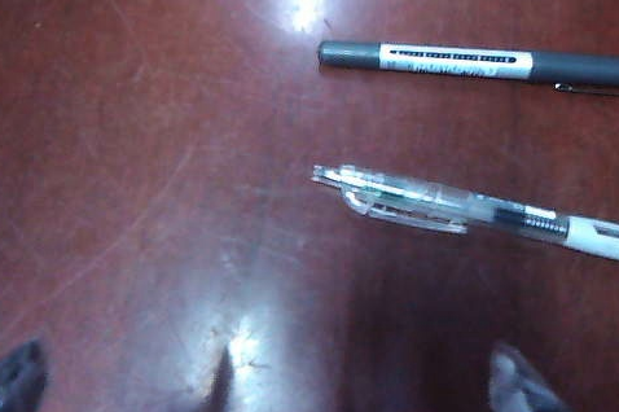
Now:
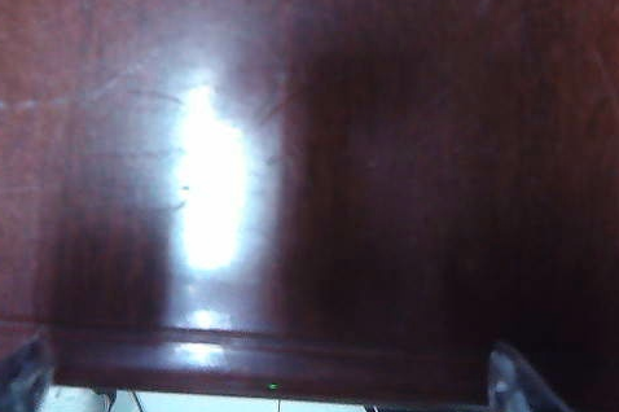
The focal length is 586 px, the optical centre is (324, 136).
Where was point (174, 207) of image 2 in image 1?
out of view
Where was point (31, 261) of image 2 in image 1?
out of view
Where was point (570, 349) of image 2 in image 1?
out of view
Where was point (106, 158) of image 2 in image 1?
out of view
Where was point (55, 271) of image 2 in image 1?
out of view
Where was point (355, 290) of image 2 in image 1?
out of view
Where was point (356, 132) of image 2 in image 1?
out of view
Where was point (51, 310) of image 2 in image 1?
out of view
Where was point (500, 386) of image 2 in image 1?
on the gripper
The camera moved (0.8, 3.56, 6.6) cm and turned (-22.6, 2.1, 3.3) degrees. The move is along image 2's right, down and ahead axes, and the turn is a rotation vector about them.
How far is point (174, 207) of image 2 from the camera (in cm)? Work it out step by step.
Match in image 1: out of view, so can't triangulate
Depth ≈ 14.2 cm
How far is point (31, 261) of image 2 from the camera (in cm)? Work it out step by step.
Match in image 1: out of view, so can't triangulate
Depth ≈ 14.2 cm
